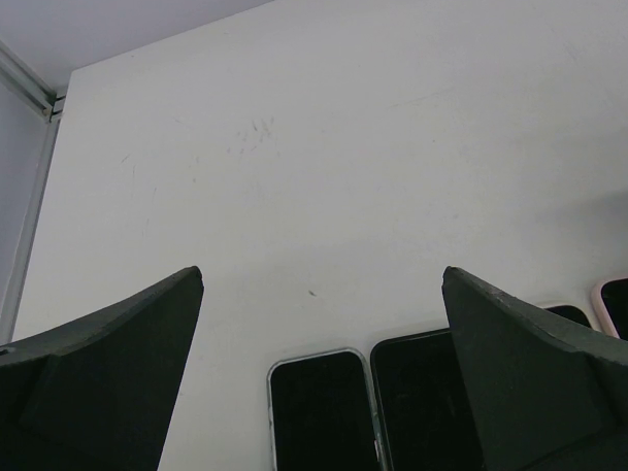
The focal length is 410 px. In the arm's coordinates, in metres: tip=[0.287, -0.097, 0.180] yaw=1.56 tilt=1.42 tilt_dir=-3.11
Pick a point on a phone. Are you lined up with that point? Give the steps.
Phone: at (322, 419)
Spot straight below the gripper: (377, 366)
Error right in the image ~ -0.041 m
Error up in the image ~ -0.033 m
Image right, in the arm's axes = (cos(yaw), sin(yaw)) = (cos(1.56), sin(1.56)) = (0.011, 1.000)
Image up, in the arm's axes = (-sin(yaw), cos(yaw)) = (-1.000, 0.011)
Move = error right * image right + error up * image up = -0.041 * (0.011, 1.000) + (-0.033) * (-1.000, 0.011) = (0.033, -0.041) m
New position = tip + move = (0.287, -0.097) + (0.033, -0.041) = (0.320, -0.138) m
Length of the move = sqrt(0.033**2 + (-0.041)**2) = 0.053 m
Lined up (within 0.02 m)? 0.053 >= 0.02, so no
